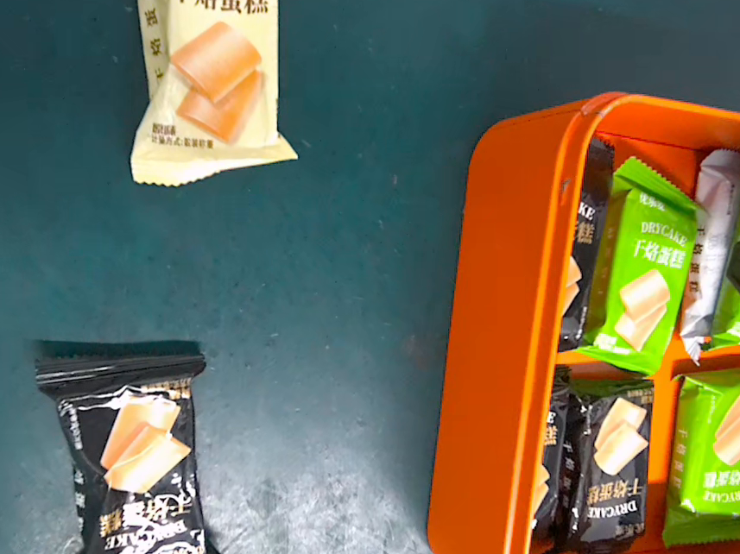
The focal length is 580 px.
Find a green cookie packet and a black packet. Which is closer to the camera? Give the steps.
Green cookie packet: at (714, 484), depth ≈ 27.5 cm
Black packet: at (150, 544), depth ≈ 19.8 cm
Comparison: 19.8 < 27.5
Closer: black packet
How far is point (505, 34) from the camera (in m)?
0.222
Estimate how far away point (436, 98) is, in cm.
21.8
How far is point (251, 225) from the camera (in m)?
0.205
